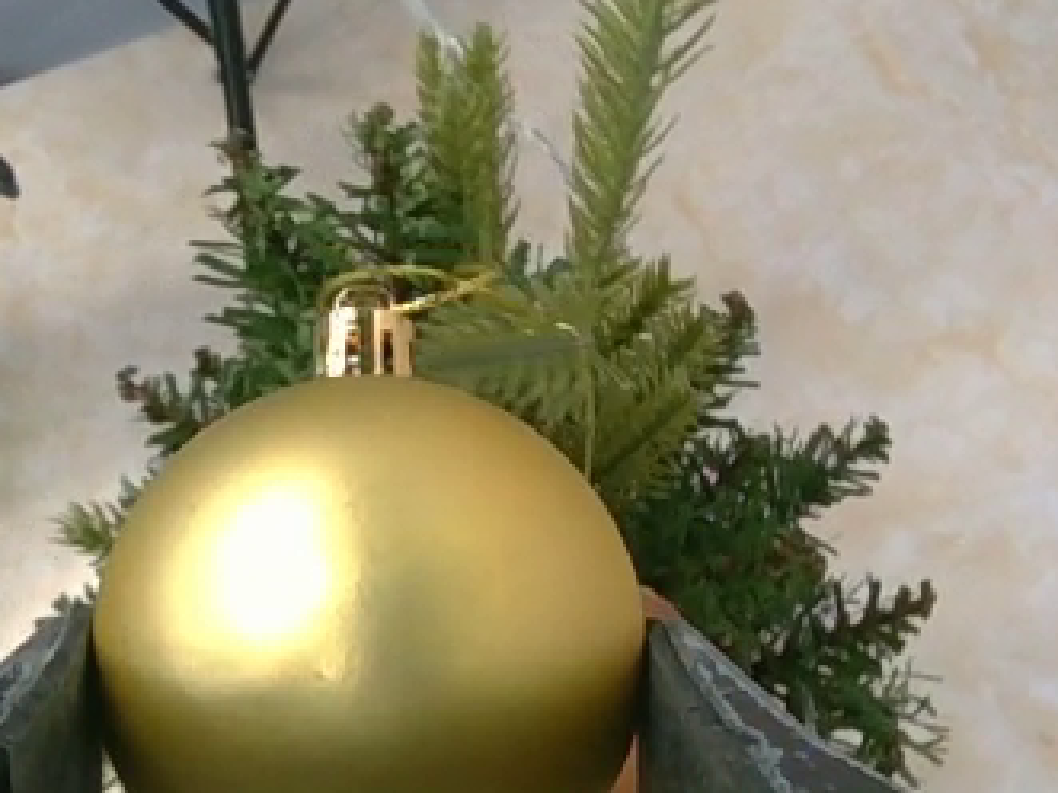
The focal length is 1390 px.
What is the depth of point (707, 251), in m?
0.692
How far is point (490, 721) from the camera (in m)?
0.124
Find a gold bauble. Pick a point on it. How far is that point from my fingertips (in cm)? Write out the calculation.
Where the fingertips would meet: pixel (379, 655), depth ~ 14.9 cm
Gold bauble: pixel (372, 589), depth ~ 12.5 cm
Forward = object depth - fingertip depth = 12.5 - 14.9 = -2.4 cm
Right of the fingertips ~ 0.0 cm
Down from the fingertips ~ -0.9 cm
Distance = sqrt(forward**2 + right**2 + down**2) = sqrt((-2.4)**2 + 0.0**2 + (-0.9)**2) = 2.6 cm
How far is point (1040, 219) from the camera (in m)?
0.664
